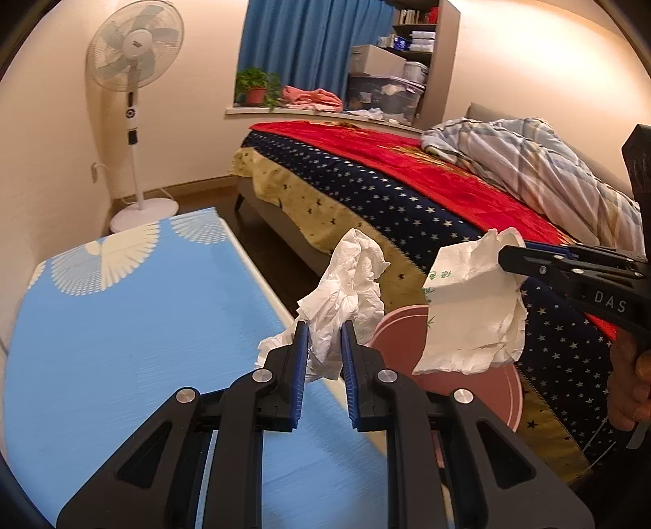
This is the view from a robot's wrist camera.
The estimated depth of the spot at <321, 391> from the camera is 8.6 in.
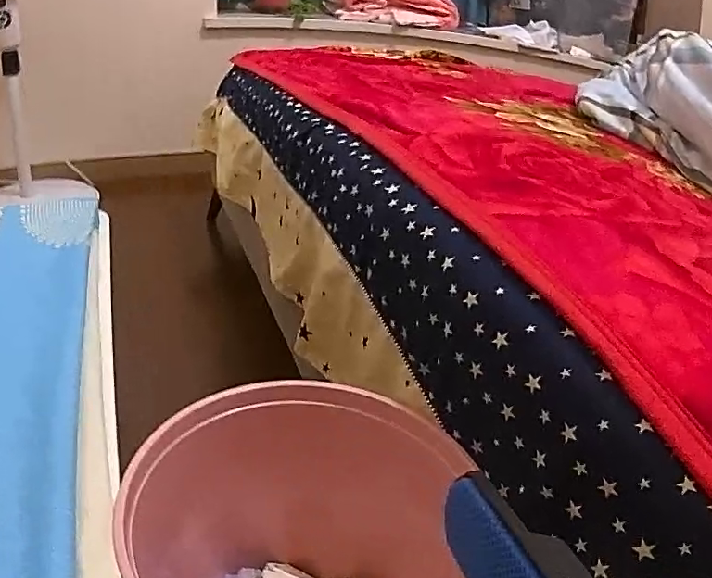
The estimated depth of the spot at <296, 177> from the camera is 27.3 in.
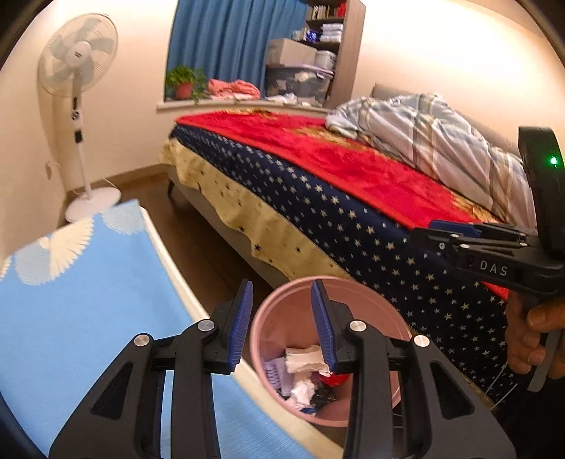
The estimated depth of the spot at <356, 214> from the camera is 13.2 in.
